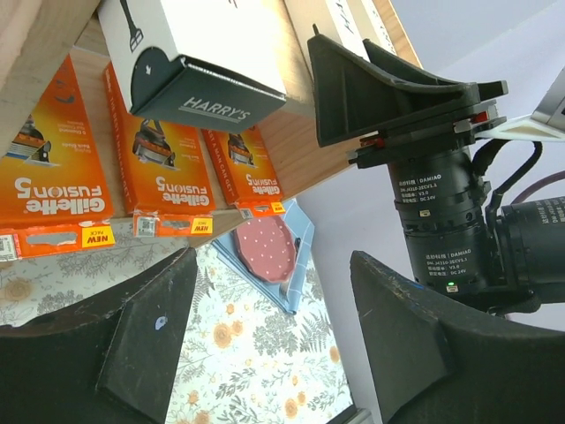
Q: Should a rope on the orange pack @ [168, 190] be pulled leftwards to centre it in the frame?
A: no
Q: If you read the photo like a line of Hebrew text, does the orange pack come after or before the middle?
A: after
